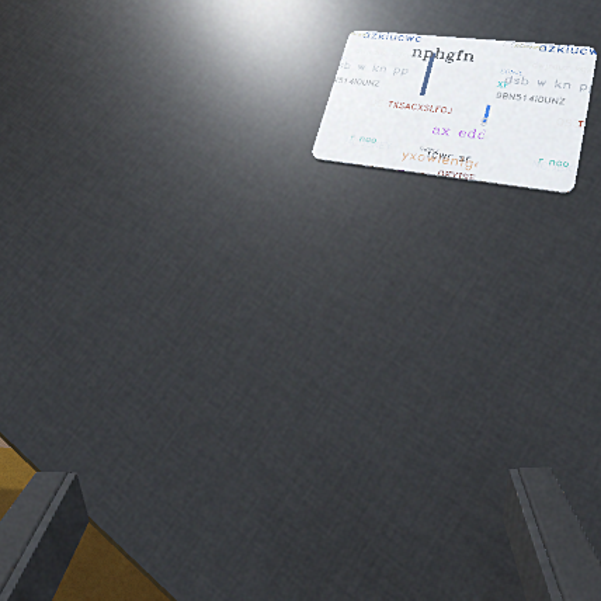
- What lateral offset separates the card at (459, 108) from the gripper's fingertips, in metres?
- right: 0.046 metres
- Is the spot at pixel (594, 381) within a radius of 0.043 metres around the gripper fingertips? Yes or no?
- no
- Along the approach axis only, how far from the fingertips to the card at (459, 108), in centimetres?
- around 13.2 centimetres
